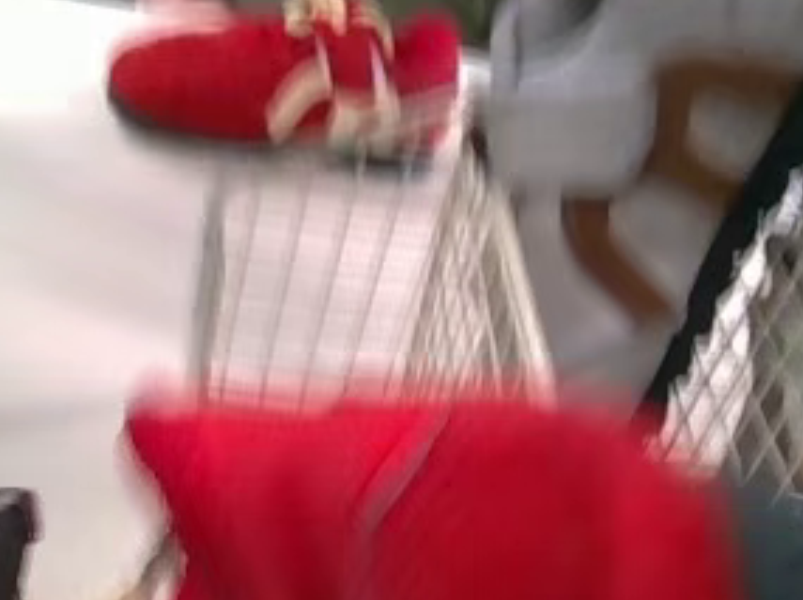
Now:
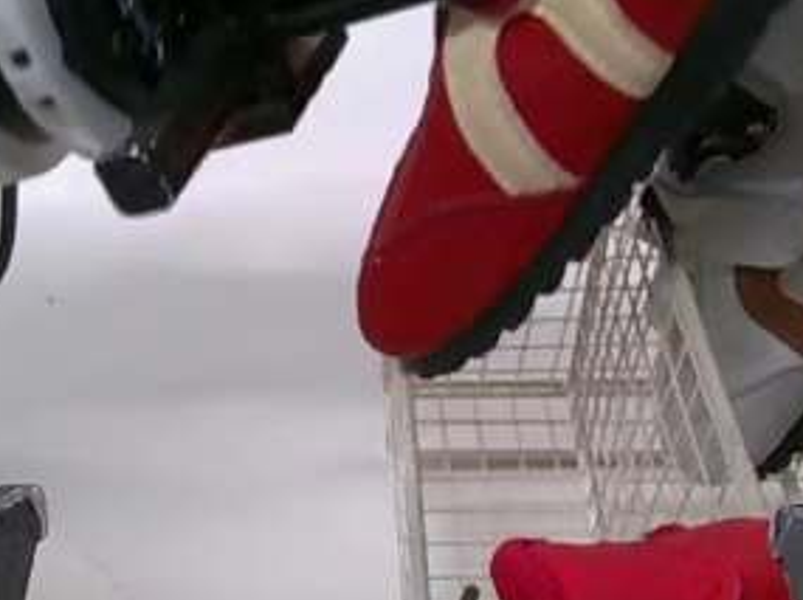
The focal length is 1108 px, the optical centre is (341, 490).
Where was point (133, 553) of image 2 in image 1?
out of view
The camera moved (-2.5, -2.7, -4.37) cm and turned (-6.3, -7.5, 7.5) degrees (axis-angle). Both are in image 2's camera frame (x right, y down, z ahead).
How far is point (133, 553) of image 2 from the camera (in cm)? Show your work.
In image 1: out of view, so can't triangulate
Estimated depth ≈ 36.0 cm
